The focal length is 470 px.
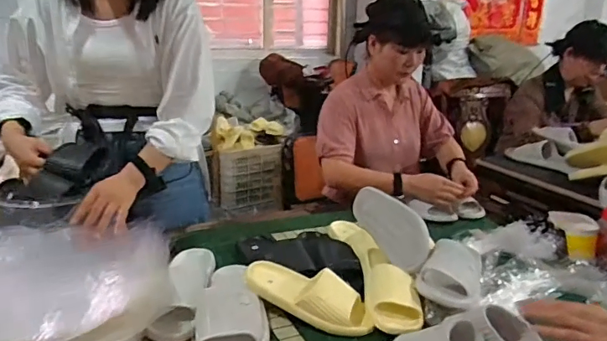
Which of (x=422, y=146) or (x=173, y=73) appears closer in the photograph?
(x=173, y=73)

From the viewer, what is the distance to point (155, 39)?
3.574ft

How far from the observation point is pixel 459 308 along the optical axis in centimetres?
87.9

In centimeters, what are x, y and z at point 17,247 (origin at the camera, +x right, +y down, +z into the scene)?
(-54.3, 14.6, 88.7)

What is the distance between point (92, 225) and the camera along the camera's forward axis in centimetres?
95.1

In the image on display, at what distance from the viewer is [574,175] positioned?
1592 mm

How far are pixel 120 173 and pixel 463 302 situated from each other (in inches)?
29.52

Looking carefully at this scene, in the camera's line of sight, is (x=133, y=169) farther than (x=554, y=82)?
No

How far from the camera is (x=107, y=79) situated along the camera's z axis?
3.643ft

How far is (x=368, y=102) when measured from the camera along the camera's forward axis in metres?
1.605

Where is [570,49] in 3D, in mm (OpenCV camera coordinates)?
(1203, -547, 2104)

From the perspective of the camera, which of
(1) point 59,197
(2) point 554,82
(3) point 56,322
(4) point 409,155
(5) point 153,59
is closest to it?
(3) point 56,322

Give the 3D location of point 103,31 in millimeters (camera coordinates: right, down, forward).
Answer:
(-462, -321, 1079)

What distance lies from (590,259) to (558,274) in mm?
185

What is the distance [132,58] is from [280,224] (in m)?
0.577

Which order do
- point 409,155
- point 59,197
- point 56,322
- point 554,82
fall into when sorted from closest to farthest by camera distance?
point 56,322 → point 59,197 → point 409,155 → point 554,82

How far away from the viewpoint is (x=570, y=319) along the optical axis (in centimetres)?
62.0

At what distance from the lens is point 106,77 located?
110.9cm

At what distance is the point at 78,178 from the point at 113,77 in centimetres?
25.4

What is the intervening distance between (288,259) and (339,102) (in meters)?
0.724

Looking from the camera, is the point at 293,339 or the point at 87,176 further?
the point at 87,176

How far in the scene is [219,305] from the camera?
2.535ft

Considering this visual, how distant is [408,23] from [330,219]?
69.8cm
